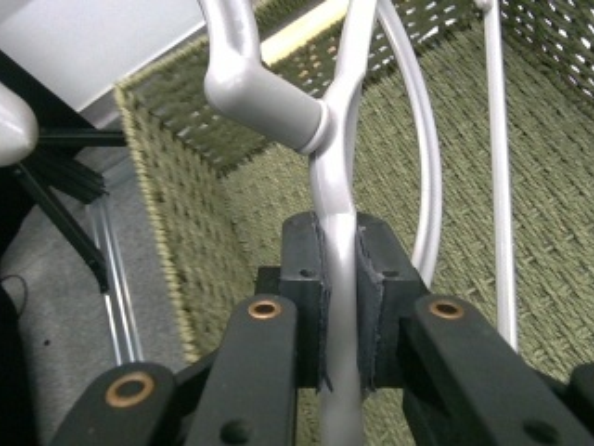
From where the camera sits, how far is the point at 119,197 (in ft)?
3.92

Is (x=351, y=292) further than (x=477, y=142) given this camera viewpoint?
No

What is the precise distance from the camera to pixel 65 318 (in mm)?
1078

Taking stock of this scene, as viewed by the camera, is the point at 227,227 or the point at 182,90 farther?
the point at 227,227

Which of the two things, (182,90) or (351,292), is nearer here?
(351,292)

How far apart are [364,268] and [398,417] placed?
0.18 meters

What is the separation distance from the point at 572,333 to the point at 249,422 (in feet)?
0.76

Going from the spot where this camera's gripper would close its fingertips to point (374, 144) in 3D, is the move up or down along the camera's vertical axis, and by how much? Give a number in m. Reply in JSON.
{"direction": "up", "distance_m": 0.067}

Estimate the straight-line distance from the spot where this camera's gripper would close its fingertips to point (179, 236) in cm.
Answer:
11.8

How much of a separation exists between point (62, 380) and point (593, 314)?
1.15 m

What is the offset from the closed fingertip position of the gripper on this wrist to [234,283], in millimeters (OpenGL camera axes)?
(-46, -29, -133)

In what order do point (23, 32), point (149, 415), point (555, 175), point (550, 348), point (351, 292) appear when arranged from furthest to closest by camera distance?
point (23, 32) → point (555, 175) → point (550, 348) → point (351, 292) → point (149, 415)

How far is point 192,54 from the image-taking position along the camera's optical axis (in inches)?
9.97

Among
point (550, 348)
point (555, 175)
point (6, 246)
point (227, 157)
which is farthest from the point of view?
point (6, 246)

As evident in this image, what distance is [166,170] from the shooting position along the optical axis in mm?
240

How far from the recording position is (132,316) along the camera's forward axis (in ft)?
3.34

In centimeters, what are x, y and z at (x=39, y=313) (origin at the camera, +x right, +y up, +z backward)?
(-72.2, -25.2, -111.3)

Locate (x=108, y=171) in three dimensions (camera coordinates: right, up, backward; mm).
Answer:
(-592, 161, -1255)

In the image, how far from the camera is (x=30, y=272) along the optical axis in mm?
1185

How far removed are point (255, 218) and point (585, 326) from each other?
22.0 centimetres

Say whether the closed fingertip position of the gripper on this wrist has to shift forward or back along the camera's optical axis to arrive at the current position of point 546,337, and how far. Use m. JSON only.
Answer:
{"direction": "forward", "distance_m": 0.108}

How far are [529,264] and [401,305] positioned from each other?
19.6cm

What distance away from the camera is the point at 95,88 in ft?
4.22

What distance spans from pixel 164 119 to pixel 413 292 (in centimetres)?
24.6

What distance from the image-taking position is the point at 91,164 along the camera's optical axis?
4.181 feet

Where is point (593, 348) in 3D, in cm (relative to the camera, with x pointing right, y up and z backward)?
(15.6, -6.6, -21.2)

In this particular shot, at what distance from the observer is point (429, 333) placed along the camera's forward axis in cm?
6.7
